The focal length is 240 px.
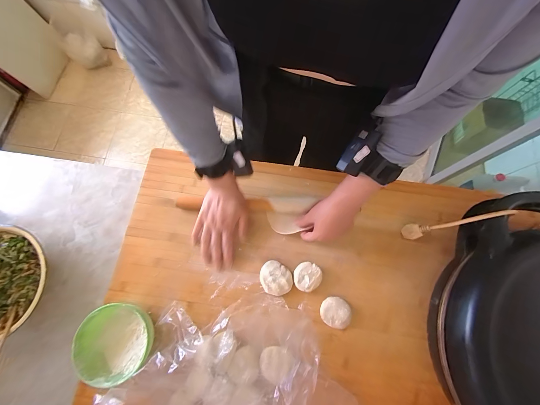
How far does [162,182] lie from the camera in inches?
21.57

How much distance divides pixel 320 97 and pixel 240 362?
0.576 m

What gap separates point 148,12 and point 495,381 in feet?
2.003

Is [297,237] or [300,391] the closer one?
[300,391]

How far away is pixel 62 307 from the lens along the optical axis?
1.667 feet

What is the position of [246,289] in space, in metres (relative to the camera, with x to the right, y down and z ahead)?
(-0.049, 0.178, 0.497)

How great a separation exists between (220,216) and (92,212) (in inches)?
12.63

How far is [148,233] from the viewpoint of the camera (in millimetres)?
525

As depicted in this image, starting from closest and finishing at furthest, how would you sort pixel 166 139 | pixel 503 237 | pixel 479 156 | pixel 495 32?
pixel 495 32, pixel 503 237, pixel 479 156, pixel 166 139

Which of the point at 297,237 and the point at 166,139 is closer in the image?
the point at 297,237

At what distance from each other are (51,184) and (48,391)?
43.7 centimetres

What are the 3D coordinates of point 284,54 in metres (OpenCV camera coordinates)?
(0.026, -0.267, 0.438)

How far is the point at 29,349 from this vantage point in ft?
1.614

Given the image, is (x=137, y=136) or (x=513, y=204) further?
(x=137, y=136)

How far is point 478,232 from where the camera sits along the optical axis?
16.83 inches

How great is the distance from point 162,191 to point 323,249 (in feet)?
1.242

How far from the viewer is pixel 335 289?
1.638ft

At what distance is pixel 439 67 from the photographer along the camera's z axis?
0.653 feet

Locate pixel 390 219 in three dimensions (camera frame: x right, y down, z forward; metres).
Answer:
(0.275, 0.039, 0.556)

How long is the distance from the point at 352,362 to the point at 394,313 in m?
0.126

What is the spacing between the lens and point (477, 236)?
426 millimetres

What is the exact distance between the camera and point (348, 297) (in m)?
0.496

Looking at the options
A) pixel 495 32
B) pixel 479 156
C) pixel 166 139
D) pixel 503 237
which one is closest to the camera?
pixel 495 32
